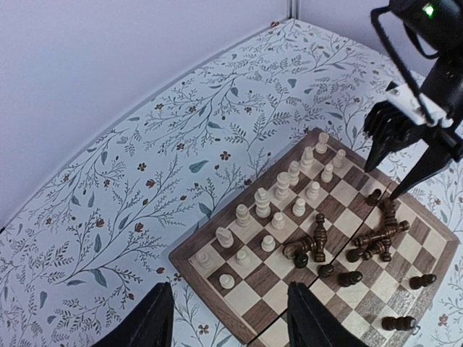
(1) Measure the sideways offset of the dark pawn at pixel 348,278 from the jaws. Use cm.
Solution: 12.5 centimeters right
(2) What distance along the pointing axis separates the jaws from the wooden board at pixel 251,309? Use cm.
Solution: 9.0 centimeters
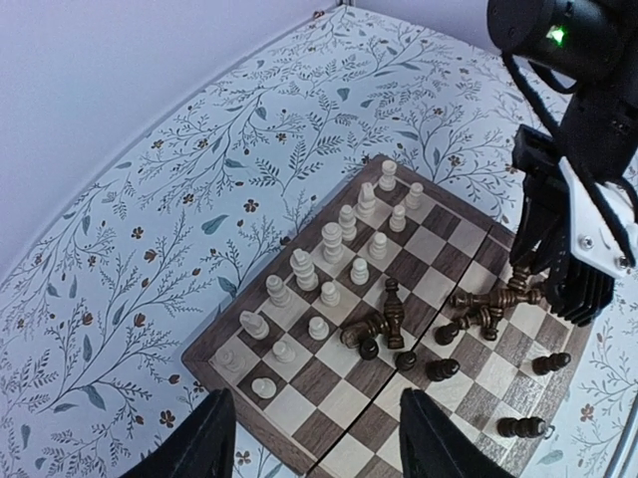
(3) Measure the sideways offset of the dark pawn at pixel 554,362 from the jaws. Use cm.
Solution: 18.3 centimeters right
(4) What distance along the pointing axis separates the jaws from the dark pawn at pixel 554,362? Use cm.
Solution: 8.1 centimeters
